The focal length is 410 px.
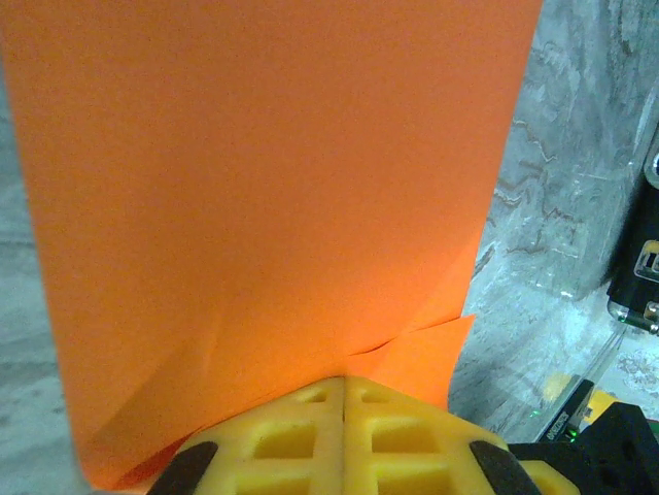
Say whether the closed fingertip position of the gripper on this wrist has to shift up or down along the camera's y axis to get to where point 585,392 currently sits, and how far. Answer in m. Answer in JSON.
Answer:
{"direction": "down", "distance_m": 0.109}

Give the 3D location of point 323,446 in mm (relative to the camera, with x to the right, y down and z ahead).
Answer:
(-2, 30, 62)

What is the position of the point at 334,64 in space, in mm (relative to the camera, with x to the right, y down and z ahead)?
(0, -28, 62)

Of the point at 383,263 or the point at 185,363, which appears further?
the point at 383,263

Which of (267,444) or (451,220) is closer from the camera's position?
(267,444)

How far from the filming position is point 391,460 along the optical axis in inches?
2.29

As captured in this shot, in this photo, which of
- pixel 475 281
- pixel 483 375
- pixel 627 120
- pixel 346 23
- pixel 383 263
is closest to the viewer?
pixel 346 23

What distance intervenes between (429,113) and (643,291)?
0.28m

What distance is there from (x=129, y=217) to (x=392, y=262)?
59 mm

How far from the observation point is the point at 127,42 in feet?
0.14

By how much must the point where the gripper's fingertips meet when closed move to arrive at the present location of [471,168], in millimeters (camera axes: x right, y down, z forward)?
(34, -56, 12)

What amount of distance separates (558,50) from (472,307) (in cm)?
8.4

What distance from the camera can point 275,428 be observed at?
0.231 ft

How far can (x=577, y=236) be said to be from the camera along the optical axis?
0.21m

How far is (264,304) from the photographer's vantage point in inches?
2.71

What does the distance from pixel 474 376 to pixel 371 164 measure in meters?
0.12

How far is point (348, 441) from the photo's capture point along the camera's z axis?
0.207ft

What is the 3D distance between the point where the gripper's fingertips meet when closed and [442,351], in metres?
0.05

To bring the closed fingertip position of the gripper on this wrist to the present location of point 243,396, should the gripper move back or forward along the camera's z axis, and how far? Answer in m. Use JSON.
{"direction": "back", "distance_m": 0.020}

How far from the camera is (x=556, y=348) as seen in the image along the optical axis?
262 mm

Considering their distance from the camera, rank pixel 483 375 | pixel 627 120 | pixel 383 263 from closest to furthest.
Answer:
pixel 383 263, pixel 483 375, pixel 627 120

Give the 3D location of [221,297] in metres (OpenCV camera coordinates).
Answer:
(-0.017, 0.008, 0.062)

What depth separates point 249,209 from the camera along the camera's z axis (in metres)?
0.06

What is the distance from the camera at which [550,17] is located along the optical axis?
10.9 cm

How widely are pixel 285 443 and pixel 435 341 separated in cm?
6.4

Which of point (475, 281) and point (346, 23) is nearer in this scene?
point (346, 23)
